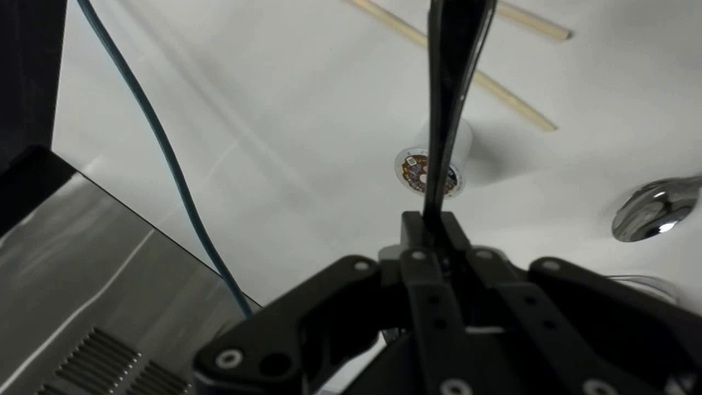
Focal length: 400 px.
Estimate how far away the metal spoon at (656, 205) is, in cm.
26.7
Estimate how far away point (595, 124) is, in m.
0.245
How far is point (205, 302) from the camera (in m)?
1.725
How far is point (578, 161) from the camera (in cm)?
27.0
